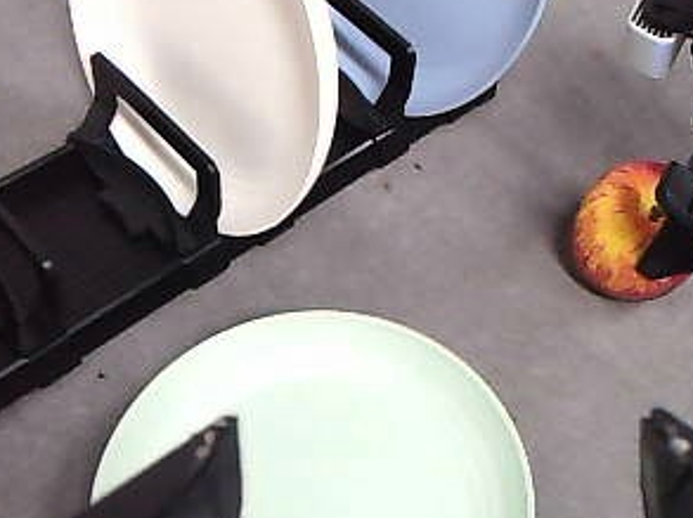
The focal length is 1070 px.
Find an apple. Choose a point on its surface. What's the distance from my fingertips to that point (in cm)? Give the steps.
Where the fingertips would meet: at (442, 450), depth: about 13.3 cm
Apple: at (618, 221), depth: about 56.3 cm
Ahead = object depth - fingertip depth = 56.3 - 13.3 = 43.0 cm
Right of the fingertips: about 9.2 cm
Down from the fingertips: about -3.3 cm
Distance = sqrt(ahead^2 + right^2 + down^2) = sqrt(43.0^2 + 9.2^2 + (-3.3)^2) = 44.1 cm
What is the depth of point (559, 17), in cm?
73.2
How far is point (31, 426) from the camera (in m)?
0.527
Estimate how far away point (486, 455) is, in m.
0.525
